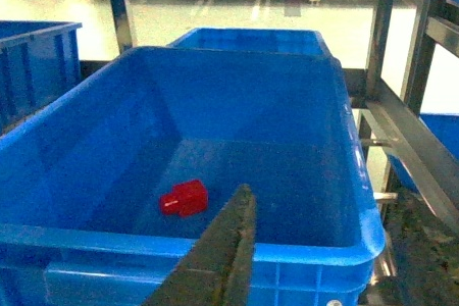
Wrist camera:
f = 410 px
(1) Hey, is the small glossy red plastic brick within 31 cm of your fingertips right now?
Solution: No
